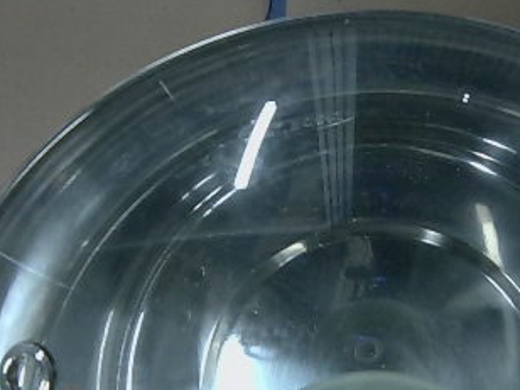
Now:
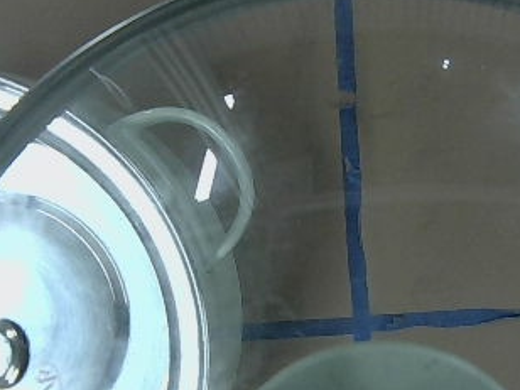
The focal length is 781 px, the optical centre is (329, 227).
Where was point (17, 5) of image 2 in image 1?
out of view
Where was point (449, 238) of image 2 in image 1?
out of view
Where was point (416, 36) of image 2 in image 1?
out of view
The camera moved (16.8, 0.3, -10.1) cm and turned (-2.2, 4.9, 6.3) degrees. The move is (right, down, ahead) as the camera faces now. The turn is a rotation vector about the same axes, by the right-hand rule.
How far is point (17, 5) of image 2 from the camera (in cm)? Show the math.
In image 1: out of view, so can't triangulate
Depth ≈ 42.8 cm
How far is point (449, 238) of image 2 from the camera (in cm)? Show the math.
In image 1: out of view, so can't triangulate
Depth ≈ 44.3 cm
